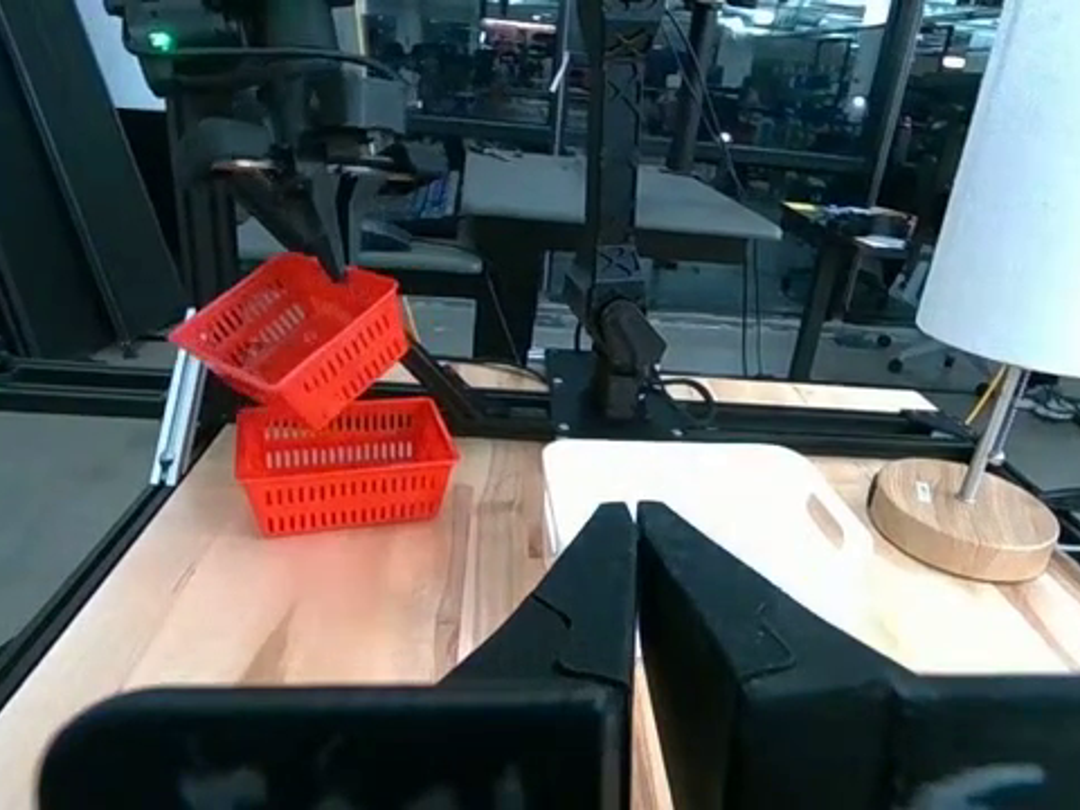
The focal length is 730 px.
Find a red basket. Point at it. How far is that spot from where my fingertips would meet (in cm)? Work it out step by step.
Where the fingertips would meet: at (640, 532), depth: about 10.9 cm
Red basket: at (358, 473), depth: about 52.1 cm
Ahead = object depth - fingertip depth = 52.1 - 10.9 = 41.2 cm
Right of the fingertips: about -16.1 cm
Down from the fingertips: about 2.8 cm
Distance = sqrt(ahead^2 + right^2 + down^2) = sqrt(41.2^2 + (-16.1)^2 + 2.8^2) = 44.3 cm
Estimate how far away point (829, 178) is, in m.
3.744
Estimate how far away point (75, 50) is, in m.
2.711
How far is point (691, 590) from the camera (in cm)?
7.5
